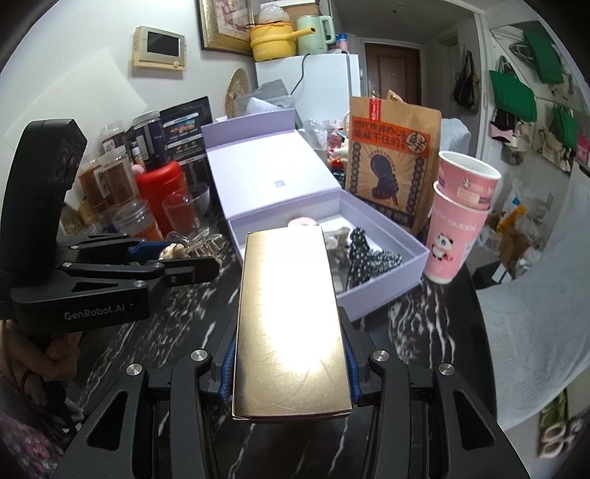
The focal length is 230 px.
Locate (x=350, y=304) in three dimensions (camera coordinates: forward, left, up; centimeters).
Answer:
(23.8, -6.5, -5.8)

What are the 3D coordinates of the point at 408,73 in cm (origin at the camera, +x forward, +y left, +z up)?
(244.1, -189.0, 286.3)

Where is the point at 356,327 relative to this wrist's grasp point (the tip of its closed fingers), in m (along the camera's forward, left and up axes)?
(0.126, -0.078, -0.055)

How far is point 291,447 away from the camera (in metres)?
0.154

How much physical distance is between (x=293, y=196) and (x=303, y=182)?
4.0 centimetres

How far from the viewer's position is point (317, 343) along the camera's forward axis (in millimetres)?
84

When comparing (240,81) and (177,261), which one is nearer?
(177,261)

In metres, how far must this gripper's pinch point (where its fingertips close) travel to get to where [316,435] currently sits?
0.143

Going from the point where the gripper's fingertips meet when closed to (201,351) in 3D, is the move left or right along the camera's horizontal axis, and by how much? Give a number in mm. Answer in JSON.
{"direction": "left", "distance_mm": 36}

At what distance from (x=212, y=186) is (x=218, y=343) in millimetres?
492

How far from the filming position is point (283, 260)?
0.115 m

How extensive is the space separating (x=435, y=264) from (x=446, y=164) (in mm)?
140

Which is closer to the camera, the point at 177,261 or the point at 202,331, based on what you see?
the point at 177,261

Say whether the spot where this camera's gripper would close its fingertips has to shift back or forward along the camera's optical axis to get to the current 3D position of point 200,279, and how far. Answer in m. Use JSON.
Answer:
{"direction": "forward", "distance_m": 0.019}

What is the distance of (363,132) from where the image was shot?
32.7 cm

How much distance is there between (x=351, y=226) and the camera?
1.347ft

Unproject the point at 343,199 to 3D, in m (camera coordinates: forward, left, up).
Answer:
(0.418, -0.102, 0.100)

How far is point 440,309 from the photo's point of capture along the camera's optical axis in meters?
0.251

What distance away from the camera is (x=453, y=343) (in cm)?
21.0

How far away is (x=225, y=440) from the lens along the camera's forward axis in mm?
159

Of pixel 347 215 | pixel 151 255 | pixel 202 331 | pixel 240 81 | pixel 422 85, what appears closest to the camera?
pixel 151 255

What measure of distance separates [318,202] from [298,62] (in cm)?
88.9

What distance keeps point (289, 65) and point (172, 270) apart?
1.138m

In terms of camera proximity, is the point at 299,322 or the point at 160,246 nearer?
the point at 299,322

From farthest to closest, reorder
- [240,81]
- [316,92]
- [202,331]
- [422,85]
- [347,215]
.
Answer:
[422,85]
[316,92]
[240,81]
[347,215]
[202,331]

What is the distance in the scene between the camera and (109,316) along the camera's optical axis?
77 millimetres

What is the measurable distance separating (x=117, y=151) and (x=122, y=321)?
1.199 ft
